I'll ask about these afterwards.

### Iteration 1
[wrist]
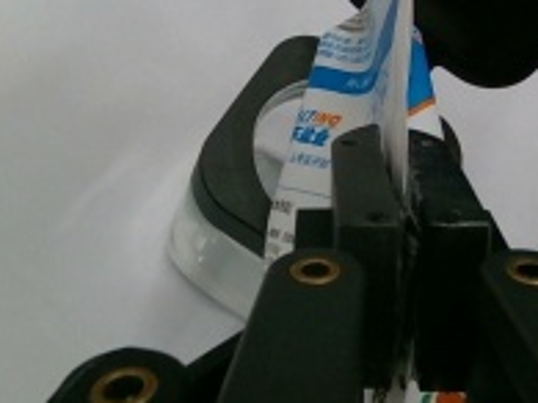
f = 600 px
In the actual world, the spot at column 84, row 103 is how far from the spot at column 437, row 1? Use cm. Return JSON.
{"estimate_cm": 15.2}

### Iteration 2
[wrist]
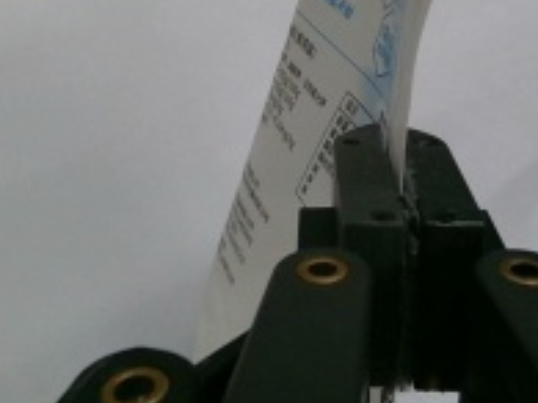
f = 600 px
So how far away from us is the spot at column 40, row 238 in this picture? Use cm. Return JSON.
{"estimate_cm": 21.1}
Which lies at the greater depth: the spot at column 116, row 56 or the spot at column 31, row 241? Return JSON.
{"estimate": "spot at column 116, row 56"}
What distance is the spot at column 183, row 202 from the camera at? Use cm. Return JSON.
{"estimate_cm": 23.0}
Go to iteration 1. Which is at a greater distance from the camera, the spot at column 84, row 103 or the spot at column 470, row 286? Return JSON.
{"estimate": "spot at column 84, row 103"}
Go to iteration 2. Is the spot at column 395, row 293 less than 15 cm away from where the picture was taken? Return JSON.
{"estimate": true}
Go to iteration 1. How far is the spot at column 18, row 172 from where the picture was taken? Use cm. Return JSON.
{"estimate_cm": 23.9}
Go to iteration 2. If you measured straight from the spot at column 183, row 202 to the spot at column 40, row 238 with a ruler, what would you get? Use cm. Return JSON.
{"estimate_cm": 5.0}
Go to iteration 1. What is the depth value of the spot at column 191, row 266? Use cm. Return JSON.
{"estimate_cm": 22.8}
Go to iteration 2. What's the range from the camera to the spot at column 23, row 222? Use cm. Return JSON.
{"estimate_cm": 21.3}
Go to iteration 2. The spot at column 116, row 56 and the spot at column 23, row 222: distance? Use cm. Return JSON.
{"estimate_cm": 8.3}
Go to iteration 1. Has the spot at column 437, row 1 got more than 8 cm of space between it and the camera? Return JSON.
{"estimate": true}
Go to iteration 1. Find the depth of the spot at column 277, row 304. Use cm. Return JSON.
{"estimate_cm": 6.9}
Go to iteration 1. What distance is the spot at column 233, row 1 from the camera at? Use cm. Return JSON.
{"estimate_cm": 29.7}
